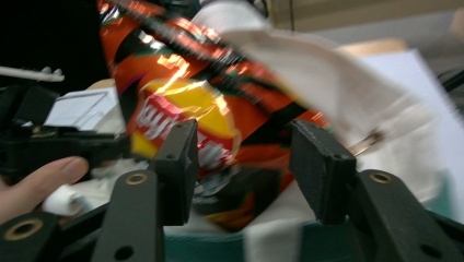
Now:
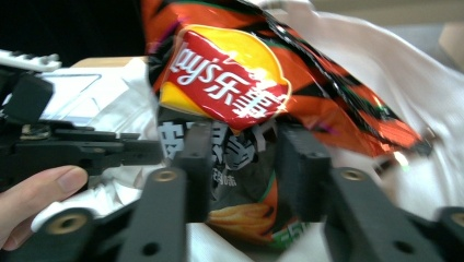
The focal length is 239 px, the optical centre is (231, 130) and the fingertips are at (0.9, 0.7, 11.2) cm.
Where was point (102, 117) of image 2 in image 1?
[105, 122]
